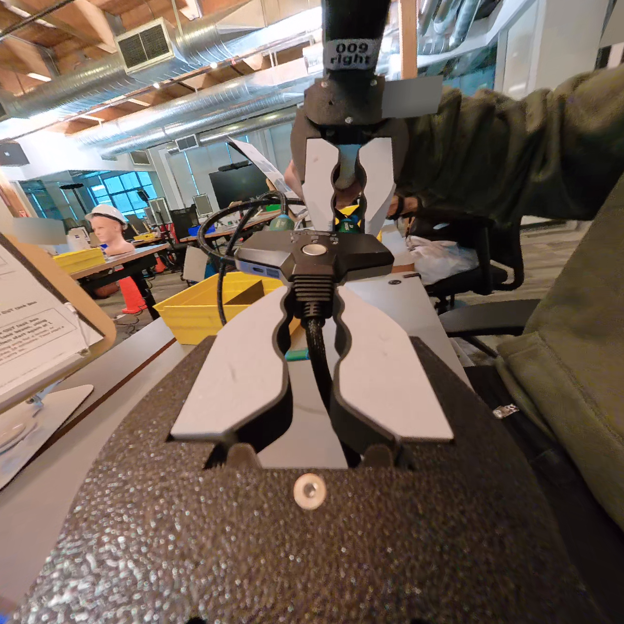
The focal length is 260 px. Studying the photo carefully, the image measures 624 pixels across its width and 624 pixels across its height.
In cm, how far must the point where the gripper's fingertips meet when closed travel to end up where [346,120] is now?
16.1

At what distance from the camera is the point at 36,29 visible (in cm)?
335.3

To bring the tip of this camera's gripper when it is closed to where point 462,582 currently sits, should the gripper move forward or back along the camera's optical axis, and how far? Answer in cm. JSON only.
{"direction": "back", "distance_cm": 10.4}

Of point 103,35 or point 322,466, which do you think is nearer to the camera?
point 322,466

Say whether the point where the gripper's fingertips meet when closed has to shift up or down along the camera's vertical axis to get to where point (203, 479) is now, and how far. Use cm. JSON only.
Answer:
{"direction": "down", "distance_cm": 4.3}

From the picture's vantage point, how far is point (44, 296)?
40.5 centimetres

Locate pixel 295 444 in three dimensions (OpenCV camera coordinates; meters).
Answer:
(-0.019, 0.154, 0.306)

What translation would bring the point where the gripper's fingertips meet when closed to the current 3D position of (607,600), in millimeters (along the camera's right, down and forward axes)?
(203, 209, 37)

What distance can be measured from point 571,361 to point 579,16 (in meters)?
4.369

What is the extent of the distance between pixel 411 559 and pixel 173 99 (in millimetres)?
6926

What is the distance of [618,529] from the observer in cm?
20.7

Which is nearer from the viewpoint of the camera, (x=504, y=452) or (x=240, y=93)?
(x=504, y=452)

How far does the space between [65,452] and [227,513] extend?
0.483 m

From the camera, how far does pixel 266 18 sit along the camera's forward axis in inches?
108.97

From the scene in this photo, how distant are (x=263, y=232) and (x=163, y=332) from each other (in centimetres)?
62.9

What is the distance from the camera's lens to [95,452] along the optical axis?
35.3cm

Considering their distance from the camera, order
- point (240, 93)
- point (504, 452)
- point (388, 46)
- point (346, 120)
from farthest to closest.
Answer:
point (240, 93) > point (388, 46) > point (346, 120) > point (504, 452)

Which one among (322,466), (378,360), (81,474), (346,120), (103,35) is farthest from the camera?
(103,35)

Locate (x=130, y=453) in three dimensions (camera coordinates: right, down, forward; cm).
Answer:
(-4.1, 3.2, 5.8)

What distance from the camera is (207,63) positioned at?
3206 mm

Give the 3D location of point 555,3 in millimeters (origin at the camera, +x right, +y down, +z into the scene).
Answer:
(2375, -3008, 2552)

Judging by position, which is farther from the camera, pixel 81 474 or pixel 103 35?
pixel 103 35

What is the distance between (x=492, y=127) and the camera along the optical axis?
284mm

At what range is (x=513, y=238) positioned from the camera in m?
1.149

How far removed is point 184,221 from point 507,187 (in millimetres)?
4641

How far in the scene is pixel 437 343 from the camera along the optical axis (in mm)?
426

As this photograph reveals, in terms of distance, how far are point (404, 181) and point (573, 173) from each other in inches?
7.25
